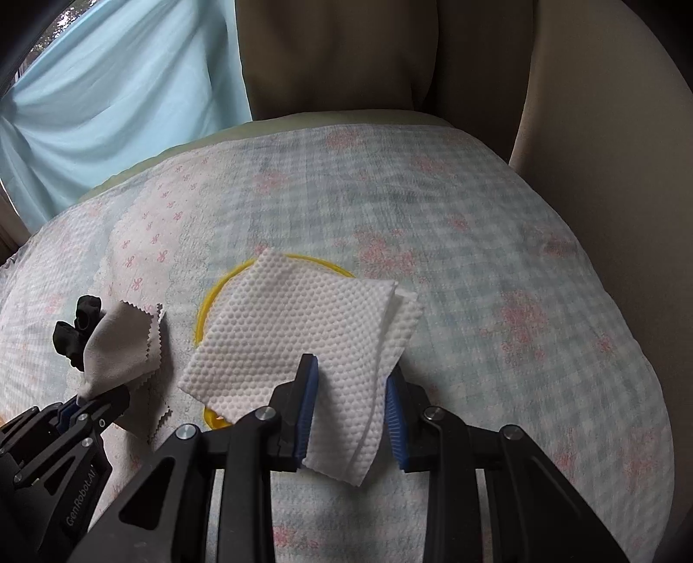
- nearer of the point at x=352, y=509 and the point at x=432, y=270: The point at x=352, y=509
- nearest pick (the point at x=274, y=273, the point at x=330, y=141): The point at x=274, y=273
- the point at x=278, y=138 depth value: 0.328 meters
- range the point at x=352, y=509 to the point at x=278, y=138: 0.419 meters
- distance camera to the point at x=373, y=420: 0.107 meters
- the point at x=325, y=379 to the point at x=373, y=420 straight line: 0.029 meters
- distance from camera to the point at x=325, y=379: 0.118 meters
